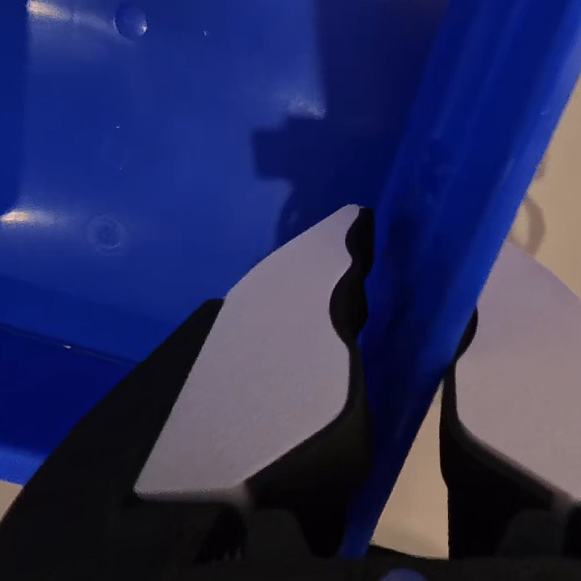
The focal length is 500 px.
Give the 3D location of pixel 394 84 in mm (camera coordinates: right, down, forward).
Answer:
(34, -68, 153)

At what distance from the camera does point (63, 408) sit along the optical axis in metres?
0.212

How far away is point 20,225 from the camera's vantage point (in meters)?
0.212

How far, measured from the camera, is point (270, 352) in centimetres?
8.6

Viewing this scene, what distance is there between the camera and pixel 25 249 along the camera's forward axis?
0.708 feet

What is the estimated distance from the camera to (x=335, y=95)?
16.0 cm

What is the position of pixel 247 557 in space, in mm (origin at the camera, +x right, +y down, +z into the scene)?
(-4, 29, 60)

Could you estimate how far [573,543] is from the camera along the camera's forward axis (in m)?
0.059

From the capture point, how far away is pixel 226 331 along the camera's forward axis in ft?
0.301

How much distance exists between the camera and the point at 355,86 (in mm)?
157

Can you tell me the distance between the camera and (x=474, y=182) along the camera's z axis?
0.081 metres
